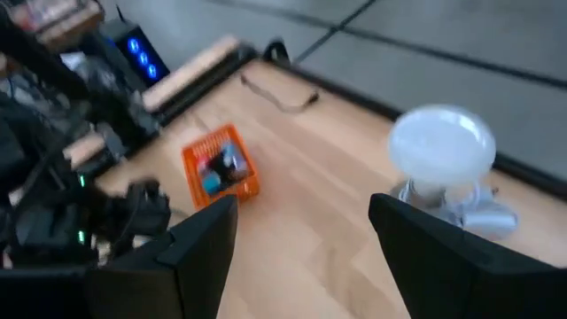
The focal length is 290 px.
Q: As seen in the photo, which lies farther from the camera: the surface at 139,66 or the surface at 246,116?
A: The surface at 139,66.
Q: As seen in the photo, which lies farther from the camera: the surface at 415,88 or the surface at 361,52?
A: The surface at 361,52.
Q: As seen in the photo, which lies farther from the camera: the surface at 210,233 or the surface at 372,74?
A: The surface at 372,74.
Q: Taking 3 m as the threshold, is the surface at 355,48 beyond it from the camera? Reply YES or NO.
A: NO.
Q: need distance the surface at 139,66 to the surface at 210,233
A: Around 2.62 m.
